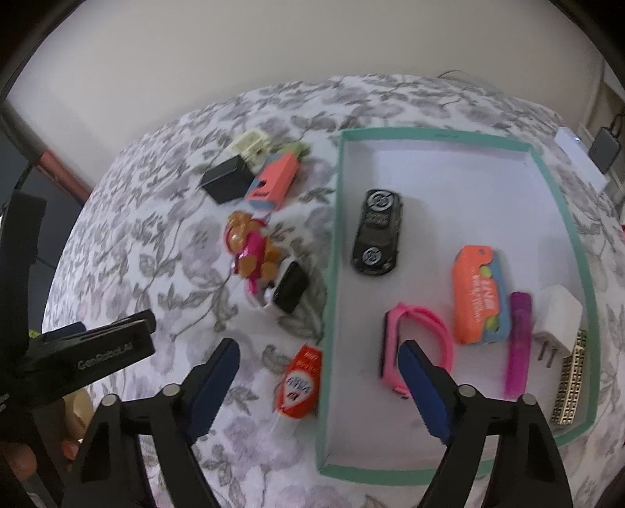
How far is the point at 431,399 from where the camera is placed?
0.070 metres

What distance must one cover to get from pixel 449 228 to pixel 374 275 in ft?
0.263

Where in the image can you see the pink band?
(420,344)

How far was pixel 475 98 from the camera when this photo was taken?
246 mm

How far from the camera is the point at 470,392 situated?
64mm

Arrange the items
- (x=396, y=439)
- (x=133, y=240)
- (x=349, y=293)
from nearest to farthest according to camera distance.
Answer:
(x=396, y=439) < (x=349, y=293) < (x=133, y=240)

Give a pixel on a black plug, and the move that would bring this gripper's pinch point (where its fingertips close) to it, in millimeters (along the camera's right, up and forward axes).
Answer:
(227, 181), offset (-97, 136, 101)

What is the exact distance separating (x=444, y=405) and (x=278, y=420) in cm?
13.8

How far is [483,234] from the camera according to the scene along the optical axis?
0.170m

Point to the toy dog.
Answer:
[252, 250]

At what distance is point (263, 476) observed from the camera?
139 millimetres

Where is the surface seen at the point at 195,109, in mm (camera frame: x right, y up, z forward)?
(-322, 440, 464)

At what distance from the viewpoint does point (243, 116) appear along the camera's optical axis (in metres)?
0.346

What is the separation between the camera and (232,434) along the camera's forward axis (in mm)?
159

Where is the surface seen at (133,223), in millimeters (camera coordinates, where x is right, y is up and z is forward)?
(-308, 87, 310)

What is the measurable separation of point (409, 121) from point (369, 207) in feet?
0.586

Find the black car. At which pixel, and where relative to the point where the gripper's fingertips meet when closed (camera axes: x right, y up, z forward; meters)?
(377, 230), offset (0.042, 0.069, 0.038)

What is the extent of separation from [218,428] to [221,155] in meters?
0.343

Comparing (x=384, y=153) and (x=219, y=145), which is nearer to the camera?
(x=384, y=153)

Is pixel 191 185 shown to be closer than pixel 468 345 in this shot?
No

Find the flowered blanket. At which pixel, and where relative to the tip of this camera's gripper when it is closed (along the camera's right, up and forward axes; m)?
(164, 242), offset (-0.198, 0.079, 0.135)

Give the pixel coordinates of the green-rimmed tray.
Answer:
(332, 242)

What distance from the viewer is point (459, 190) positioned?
19.1 cm
